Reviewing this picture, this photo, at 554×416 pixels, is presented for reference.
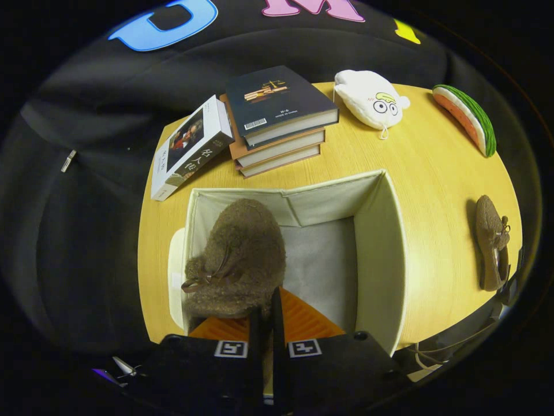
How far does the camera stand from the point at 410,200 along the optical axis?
0.981 ft

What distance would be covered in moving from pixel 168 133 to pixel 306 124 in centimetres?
53.0

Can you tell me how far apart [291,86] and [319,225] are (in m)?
0.31

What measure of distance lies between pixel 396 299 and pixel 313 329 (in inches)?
3.87

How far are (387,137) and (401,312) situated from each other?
1.320 feet

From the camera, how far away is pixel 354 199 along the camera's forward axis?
21.1 centimetres

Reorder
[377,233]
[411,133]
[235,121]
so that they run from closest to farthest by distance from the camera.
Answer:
[377,233] → [235,121] → [411,133]

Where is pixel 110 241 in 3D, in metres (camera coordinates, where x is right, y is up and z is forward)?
(-0.686, -0.151, 0.545)

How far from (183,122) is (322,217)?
0.45m

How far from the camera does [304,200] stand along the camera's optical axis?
20.3 centimetres

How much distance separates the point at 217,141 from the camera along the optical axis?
12.49 inches

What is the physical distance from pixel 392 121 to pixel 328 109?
0.569 ft

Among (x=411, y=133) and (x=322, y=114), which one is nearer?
(x=322, y=114)

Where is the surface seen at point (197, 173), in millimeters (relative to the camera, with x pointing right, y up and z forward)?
(-199, 101, 441)

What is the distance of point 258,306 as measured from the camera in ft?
0.33

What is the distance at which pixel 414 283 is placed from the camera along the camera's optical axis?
24.4cm

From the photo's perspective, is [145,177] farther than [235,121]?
Yes

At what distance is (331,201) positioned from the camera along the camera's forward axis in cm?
21.2

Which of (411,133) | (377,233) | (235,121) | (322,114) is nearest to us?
(377,233)

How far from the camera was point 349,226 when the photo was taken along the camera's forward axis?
0.995 ft

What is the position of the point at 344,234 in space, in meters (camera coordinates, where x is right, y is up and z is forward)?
(0.113, -0.051, 0.302)

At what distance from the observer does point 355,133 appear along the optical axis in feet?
1.23

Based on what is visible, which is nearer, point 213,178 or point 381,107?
point 381,107
